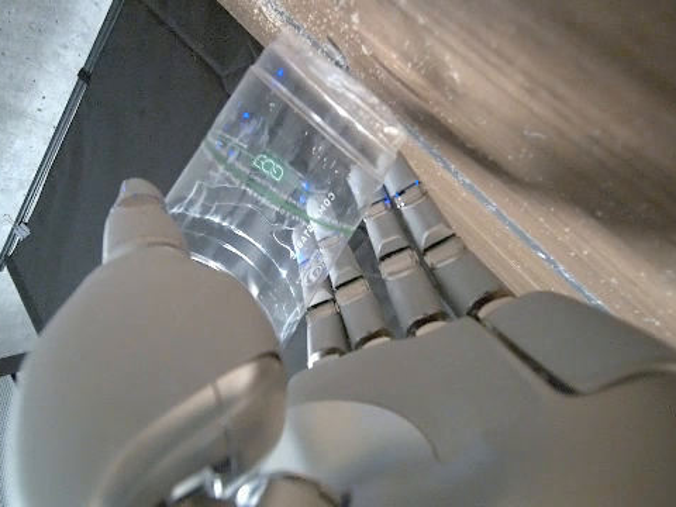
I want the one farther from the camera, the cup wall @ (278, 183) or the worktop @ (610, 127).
The cup wall.
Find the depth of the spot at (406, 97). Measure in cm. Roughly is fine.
17 cm.
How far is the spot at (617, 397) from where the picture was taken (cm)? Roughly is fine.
5 cm.
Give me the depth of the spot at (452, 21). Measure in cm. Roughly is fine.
9 cm.
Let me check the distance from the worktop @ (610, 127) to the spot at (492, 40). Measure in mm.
33 mm.
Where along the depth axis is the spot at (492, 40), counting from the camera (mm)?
83 mm.
